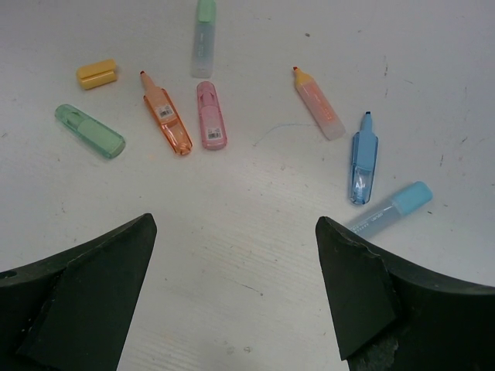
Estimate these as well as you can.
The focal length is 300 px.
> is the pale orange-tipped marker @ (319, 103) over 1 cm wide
Yes.
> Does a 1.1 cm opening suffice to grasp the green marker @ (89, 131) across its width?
No.
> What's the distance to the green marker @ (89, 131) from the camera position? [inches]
12.3 in.
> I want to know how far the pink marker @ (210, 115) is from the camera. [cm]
32.9 cm.
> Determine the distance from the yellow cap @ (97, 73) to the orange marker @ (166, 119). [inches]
3.8 in.
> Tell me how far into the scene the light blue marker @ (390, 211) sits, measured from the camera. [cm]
30.4 cm.
